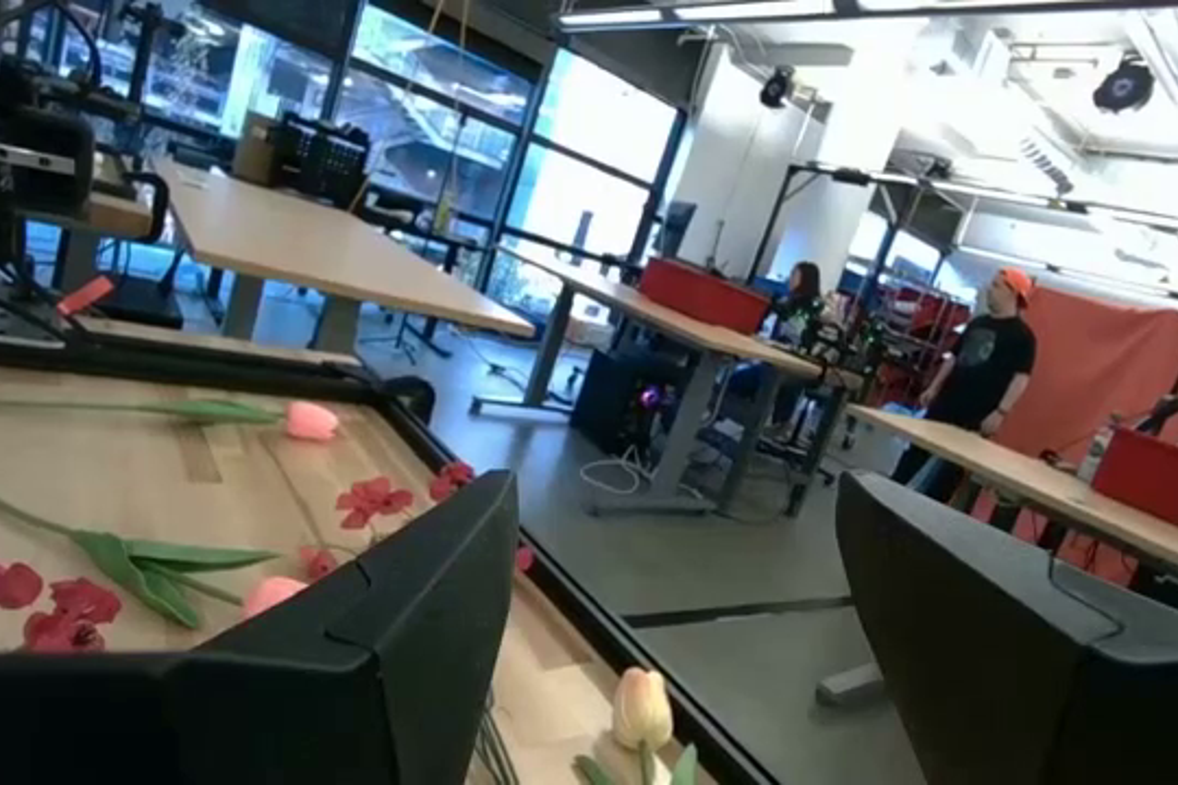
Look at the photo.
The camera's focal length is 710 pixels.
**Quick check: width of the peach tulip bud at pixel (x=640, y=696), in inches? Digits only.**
1.2

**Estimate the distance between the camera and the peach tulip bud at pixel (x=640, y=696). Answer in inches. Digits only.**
15.4

